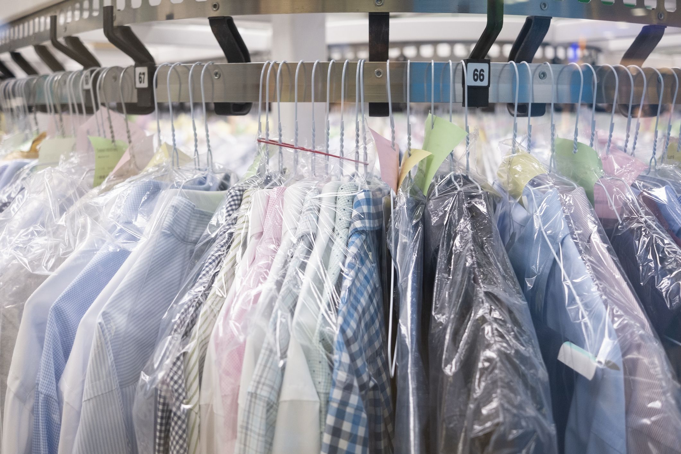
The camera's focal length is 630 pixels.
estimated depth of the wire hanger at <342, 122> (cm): 65.1
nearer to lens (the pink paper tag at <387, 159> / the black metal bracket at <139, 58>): pink paper tag
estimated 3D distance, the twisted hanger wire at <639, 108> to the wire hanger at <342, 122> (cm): 31.4
